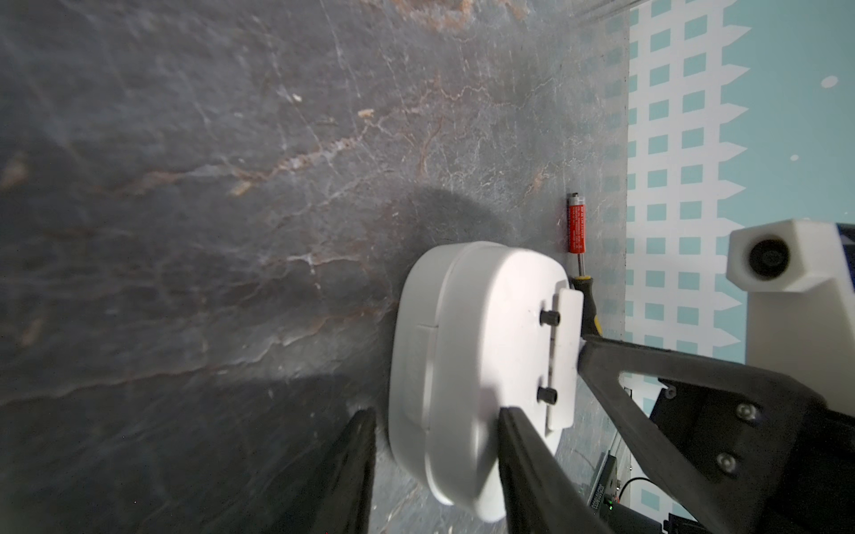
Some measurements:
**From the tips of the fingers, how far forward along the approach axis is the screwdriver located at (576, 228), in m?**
0.189 m

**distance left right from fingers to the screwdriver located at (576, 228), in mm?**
right 130 mm

